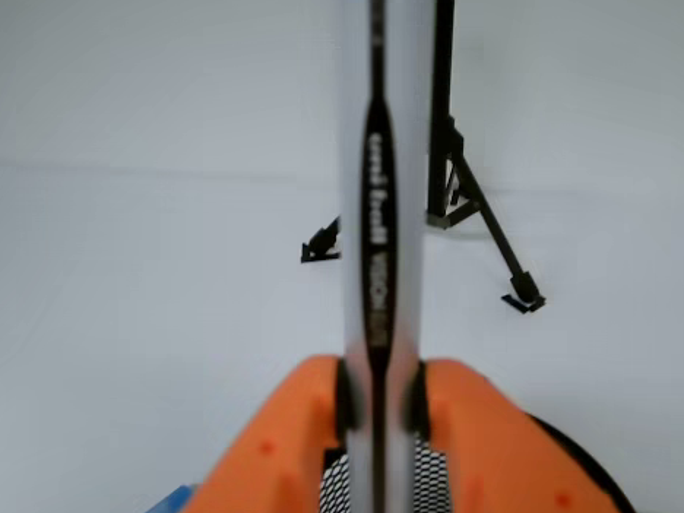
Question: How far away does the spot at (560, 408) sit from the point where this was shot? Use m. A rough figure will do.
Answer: 0.26 m, roughly.

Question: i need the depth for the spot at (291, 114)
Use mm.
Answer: I'd estimate 480 mm.

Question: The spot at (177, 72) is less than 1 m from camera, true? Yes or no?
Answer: yes

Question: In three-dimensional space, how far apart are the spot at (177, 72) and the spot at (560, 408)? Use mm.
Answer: Estimated: 438 mm.

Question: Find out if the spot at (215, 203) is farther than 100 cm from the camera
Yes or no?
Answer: no

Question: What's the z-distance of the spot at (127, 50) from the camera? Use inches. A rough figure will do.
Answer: 19 in, roughly.

